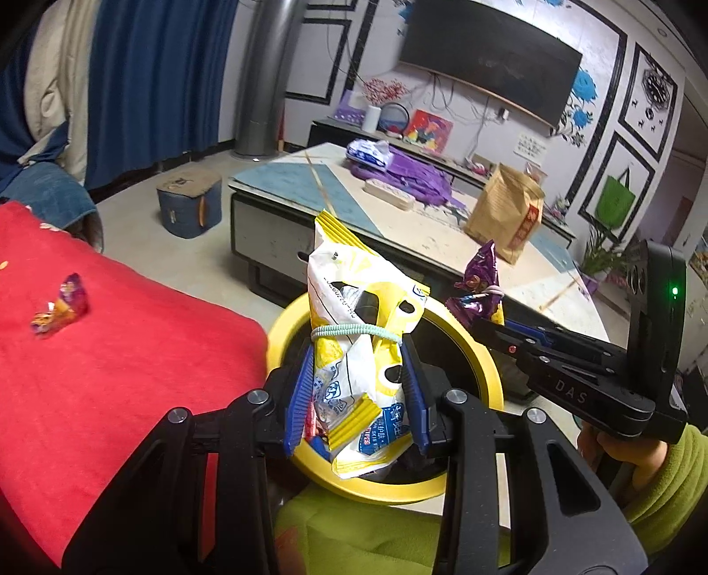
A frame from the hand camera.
Input: Which is nearer to the camera, would you say: the purple backpack at (407, 173) or the counter at (309, 186)?
Output: counter
Input: What's the camera's distance to the surface at (321, 52) in cm?
Output: 161.1
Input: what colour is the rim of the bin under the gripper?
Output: Yellow
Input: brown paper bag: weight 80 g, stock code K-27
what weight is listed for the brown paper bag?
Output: 80 g
Input: How far is the brown paper bag at (505, 212) located from the purple backpack at (407, 173) in cm?
Output: 40.4
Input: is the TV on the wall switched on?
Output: No, the TV screen is dark.
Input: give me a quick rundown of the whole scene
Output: A black gripper is holding a crumpled yellow-and-white packet over a yellow-rimmed bin, and a second gripper on the right holds a purple wrapper. A red-covered surface with another wrapper on it is on the left. Behind are a low table with a brown paper bag and purple items, a wall-mounted TV and blue curtains.
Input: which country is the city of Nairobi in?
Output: Nairobi is in Kenya.
